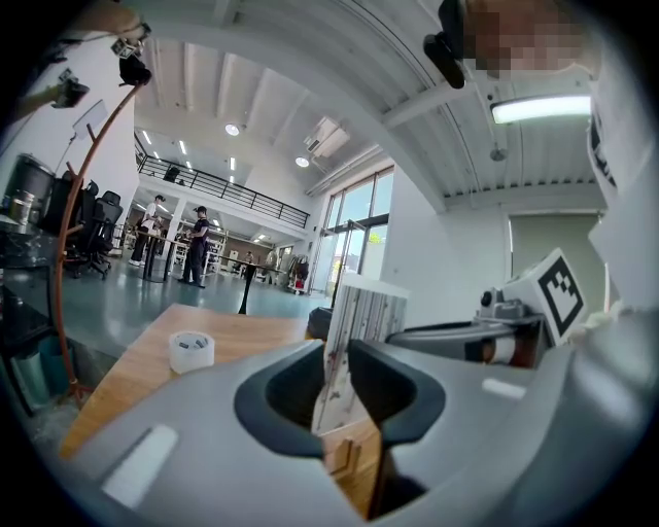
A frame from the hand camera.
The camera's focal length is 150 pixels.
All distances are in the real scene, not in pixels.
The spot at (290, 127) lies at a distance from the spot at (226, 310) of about 18 feet.
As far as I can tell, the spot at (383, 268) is 11 feet from the camera.
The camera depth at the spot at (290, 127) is 13 feet.
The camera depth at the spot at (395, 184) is 11 feet.
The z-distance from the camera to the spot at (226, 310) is 6 feet.
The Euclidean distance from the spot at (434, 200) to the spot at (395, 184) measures 5 feet.
